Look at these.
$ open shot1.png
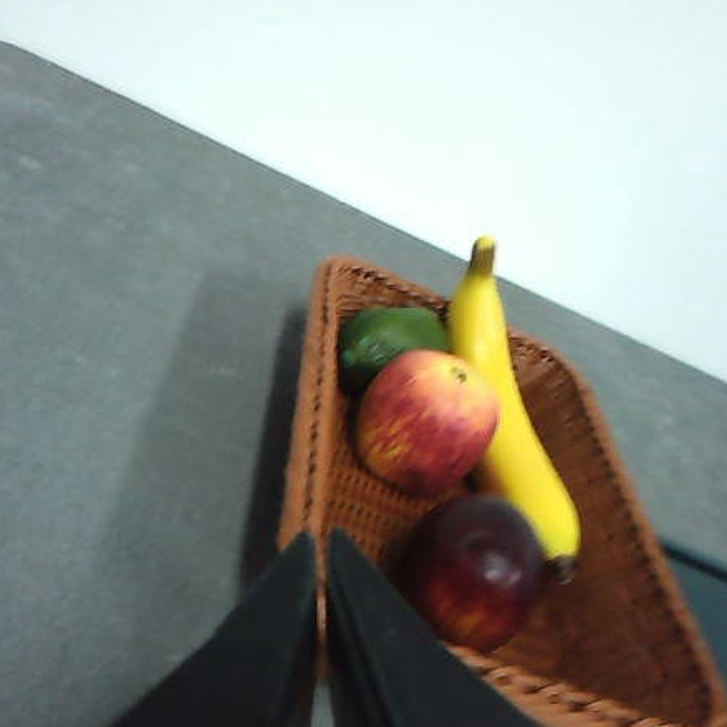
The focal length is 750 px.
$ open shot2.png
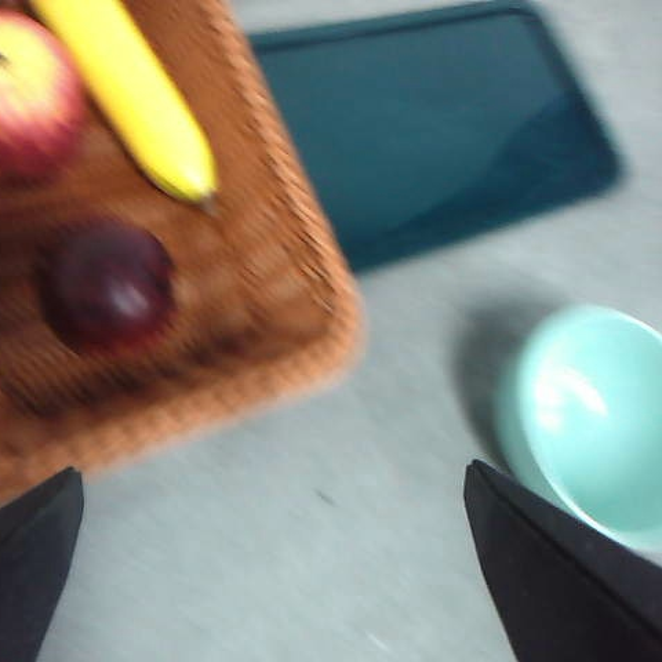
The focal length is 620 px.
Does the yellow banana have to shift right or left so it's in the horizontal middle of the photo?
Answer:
Right.
